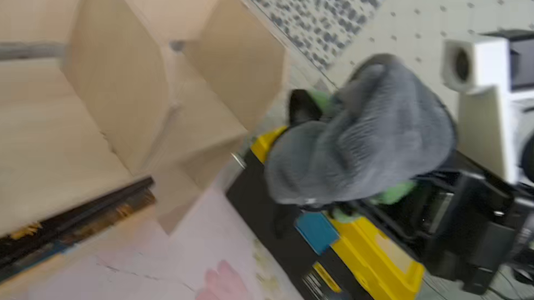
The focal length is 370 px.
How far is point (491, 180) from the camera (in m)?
0.23
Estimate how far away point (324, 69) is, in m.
0.79
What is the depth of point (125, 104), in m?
0.32
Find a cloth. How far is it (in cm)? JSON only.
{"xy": [382, 137], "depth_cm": 19.8}
